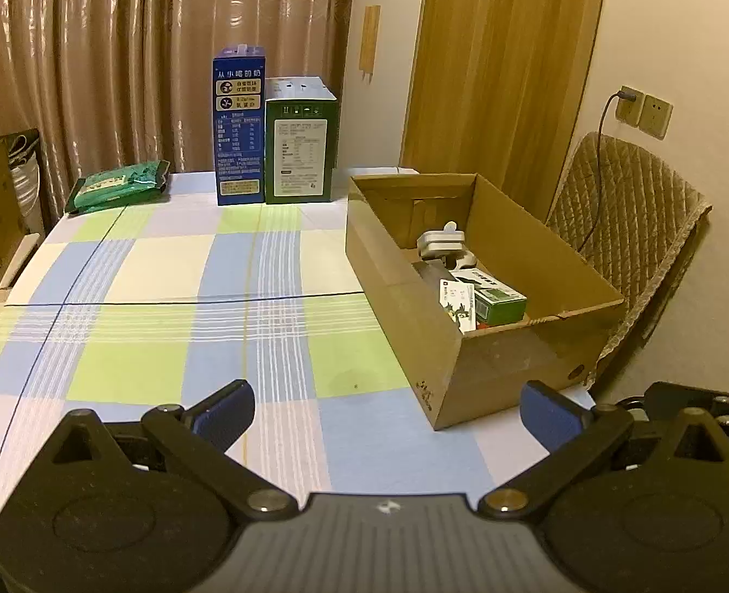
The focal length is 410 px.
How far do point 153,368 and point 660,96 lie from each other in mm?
1080

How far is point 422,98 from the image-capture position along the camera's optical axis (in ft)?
2.748

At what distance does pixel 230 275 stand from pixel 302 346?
0.578 ft

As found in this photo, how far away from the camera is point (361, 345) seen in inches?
18.81

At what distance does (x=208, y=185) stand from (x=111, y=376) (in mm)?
516

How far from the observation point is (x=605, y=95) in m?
0.819

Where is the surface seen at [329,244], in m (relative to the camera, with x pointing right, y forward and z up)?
(-0.057, 0.647, 0.082)

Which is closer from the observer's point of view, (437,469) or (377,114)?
(437,469)

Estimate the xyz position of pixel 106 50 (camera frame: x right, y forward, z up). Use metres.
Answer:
(-1.039, 1.141, 0.950)

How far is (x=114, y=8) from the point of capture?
103.4 cm

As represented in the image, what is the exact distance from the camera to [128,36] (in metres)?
1.134

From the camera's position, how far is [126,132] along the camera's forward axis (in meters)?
1.383

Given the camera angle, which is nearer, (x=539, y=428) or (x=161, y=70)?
(x=539, y=428)

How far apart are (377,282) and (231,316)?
7.45 inches

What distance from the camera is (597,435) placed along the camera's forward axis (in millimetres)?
76

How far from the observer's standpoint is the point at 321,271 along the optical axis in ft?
1.940

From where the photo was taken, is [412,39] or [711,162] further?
[412,39]
